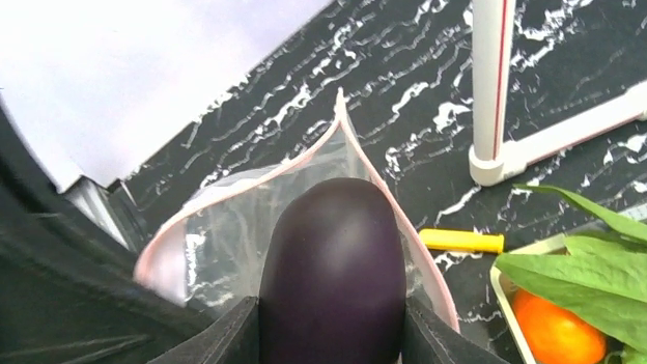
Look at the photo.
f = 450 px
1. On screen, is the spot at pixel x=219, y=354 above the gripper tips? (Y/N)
N
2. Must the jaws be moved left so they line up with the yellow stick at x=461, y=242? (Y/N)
N
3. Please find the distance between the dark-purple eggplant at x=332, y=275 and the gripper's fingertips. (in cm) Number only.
3.2
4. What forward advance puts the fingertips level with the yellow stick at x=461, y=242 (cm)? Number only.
20.3
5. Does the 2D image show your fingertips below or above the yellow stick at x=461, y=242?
below
